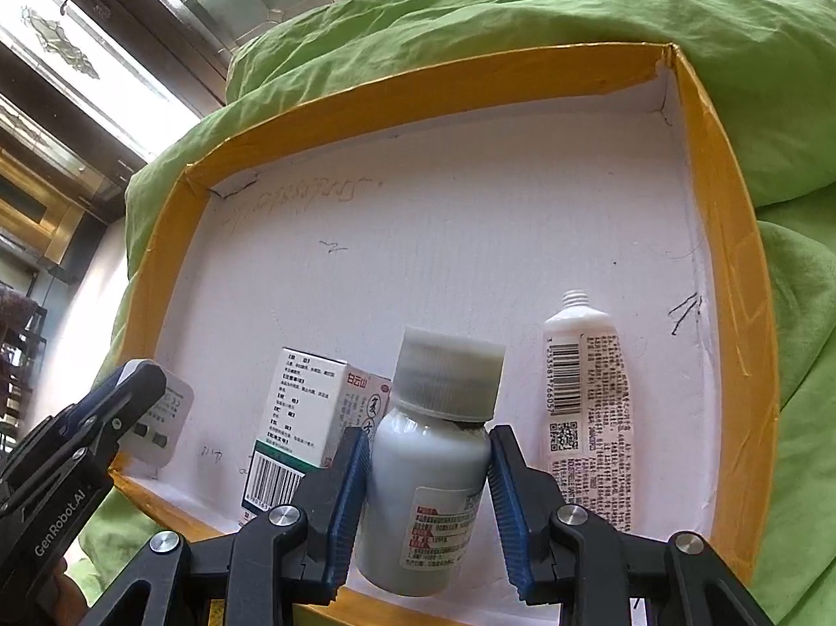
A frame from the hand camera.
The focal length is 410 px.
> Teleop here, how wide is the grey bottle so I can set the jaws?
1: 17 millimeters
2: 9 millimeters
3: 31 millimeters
3
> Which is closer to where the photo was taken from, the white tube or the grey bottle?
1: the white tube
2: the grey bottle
2
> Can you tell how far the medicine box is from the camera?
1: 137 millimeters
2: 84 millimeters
1
